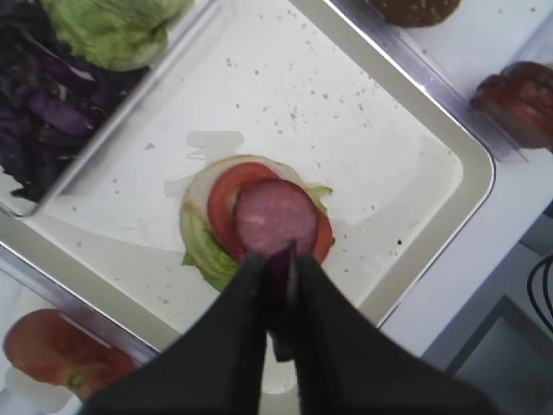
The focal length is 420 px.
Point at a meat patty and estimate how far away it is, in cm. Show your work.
Pixel: (275, 213)
Edge pixels: (234, 217), (317, 217)
Span in pixels = 317 − 234 = 83 px
Actual span ≈ 5.3 cm
Depth = focal length × actual span ÷ span in pixels = 420 × 5.3 ÷ 83 = 26.8 cm
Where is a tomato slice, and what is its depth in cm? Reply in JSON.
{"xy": [243, 175], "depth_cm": 27.8}
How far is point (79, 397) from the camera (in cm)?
25.2
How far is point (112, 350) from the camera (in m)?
0.28
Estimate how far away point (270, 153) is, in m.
0.30
